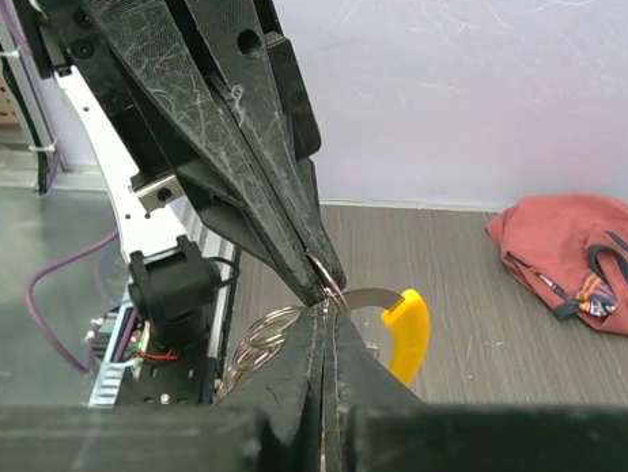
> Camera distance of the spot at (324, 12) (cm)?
around 67.7 cm
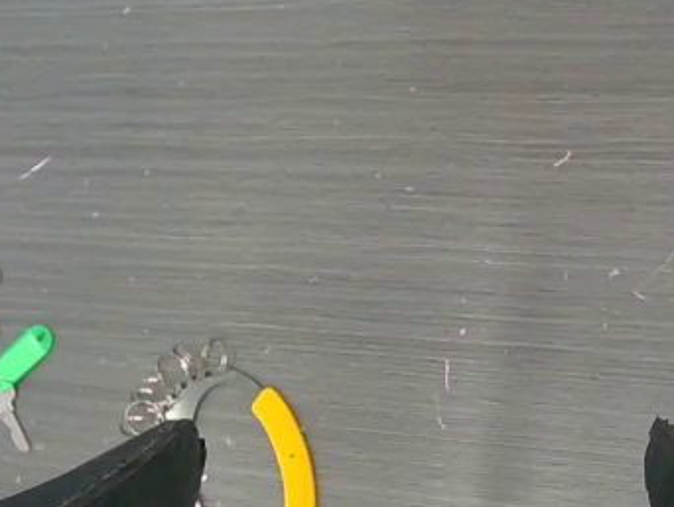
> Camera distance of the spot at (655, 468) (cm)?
around 13.4 cm
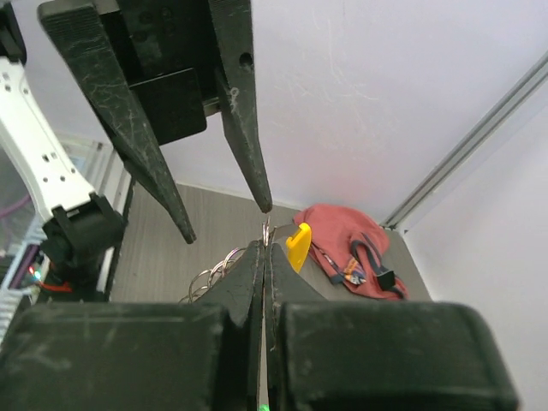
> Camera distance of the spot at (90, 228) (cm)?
around 41.4 cm
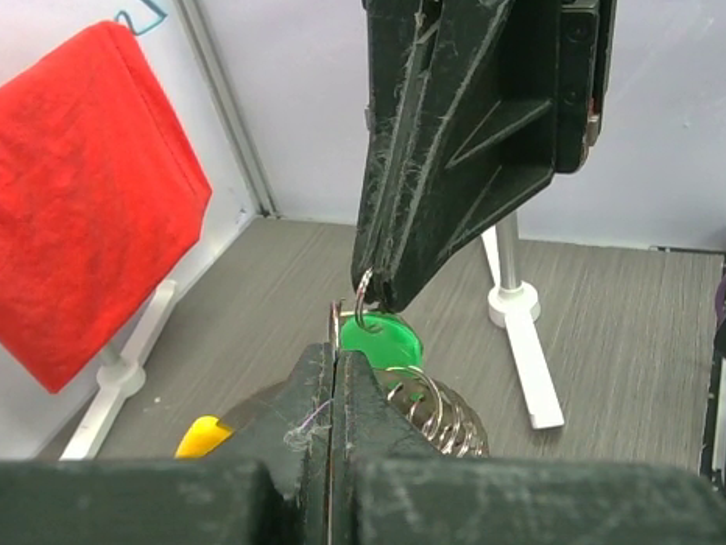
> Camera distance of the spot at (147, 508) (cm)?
around 3.3 cm
